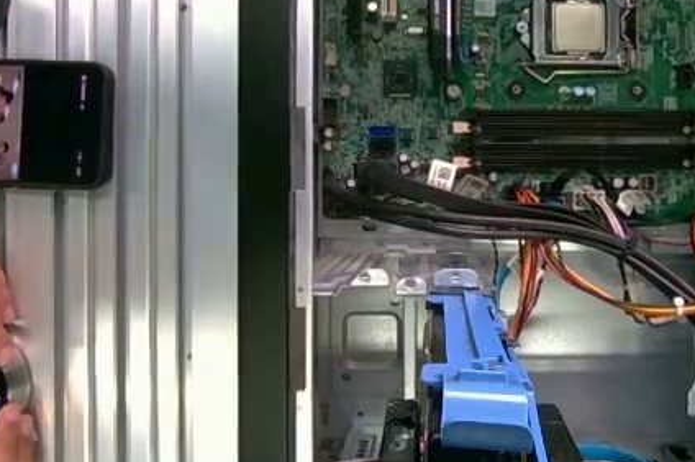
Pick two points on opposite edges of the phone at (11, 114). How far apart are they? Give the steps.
Real size ~ 7.7 cm
Edge pixels: (10, 185), (13, 61)
Apparent size = sqrt((13 - 10)**2 + (185 - 61)**2) = 124 px
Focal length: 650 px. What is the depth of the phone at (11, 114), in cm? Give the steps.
Distance from the camera = focal length * real size / apparent size = 650 * 7.7 / 124 = 40.4 cm
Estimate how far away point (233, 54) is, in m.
0.413
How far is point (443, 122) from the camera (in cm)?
39.5
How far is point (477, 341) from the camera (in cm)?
17.7
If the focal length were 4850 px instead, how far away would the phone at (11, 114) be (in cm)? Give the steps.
Distance from the camera = focal length * real size / apparent size = 4850 * 7.7 / 124 = 301.2 cm
